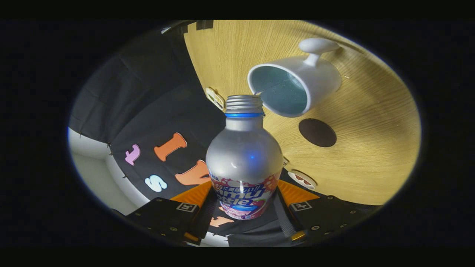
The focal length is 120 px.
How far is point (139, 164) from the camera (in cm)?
55.7
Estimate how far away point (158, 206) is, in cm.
6.3
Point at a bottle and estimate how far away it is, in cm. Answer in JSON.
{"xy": [245, 158], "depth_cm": 7.9}
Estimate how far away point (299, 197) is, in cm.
8.8
